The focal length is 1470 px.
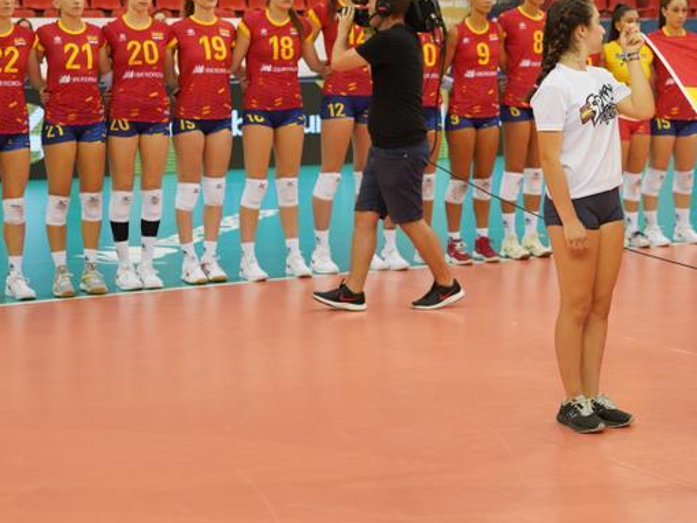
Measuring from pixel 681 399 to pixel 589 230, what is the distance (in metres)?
1.31

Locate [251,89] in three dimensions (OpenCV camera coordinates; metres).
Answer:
(-0.72, -1.27, 10.83)

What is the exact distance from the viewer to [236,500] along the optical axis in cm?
599

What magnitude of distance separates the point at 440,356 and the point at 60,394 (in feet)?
7.05

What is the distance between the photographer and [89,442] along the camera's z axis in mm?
6845

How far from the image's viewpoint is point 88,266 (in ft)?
35.0

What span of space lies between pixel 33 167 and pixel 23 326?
339 inches

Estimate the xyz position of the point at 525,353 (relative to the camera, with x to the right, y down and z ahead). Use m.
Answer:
(1.03, 0.54, 8.52)

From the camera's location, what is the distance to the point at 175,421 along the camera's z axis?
23.6 feet

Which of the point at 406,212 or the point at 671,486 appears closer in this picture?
the point at 671,486

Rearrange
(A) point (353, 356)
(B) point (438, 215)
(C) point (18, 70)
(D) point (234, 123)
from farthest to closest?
(D) point (234, 123)
(B) point (438, 215)
(C) point (18, 70)
(A) point (353, 356)

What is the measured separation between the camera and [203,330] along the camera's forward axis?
9.29 metres

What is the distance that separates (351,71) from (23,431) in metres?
4.81

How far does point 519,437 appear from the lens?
6.80 meters

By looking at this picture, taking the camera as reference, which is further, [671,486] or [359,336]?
[359,336]

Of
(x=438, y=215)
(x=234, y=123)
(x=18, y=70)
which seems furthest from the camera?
(x=234, y=123)

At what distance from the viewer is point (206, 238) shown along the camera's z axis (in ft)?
36.4

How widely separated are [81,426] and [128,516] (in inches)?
54.7

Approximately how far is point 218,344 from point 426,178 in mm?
3449

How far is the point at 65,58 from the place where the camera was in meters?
10.2

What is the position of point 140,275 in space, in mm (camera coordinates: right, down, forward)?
(-1522, 101, 10902)

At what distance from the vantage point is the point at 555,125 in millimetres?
6524
